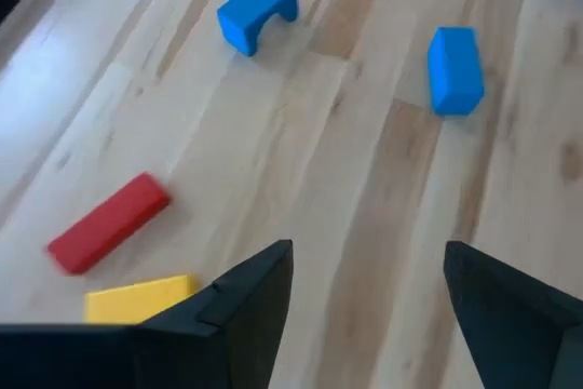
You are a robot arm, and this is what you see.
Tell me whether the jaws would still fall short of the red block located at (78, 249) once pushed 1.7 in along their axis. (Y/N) Y
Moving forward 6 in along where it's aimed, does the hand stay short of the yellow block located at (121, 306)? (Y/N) N
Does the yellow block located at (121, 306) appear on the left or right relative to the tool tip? Left
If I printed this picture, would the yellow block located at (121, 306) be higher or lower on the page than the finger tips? Lower
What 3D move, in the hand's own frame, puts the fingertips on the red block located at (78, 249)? Left: 7.1 in, then down: 2.0 in, then forward: 3.9 in
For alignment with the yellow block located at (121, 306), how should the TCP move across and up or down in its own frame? Left: 5.8 in, then down: 3.1 in
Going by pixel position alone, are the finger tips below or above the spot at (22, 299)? Above
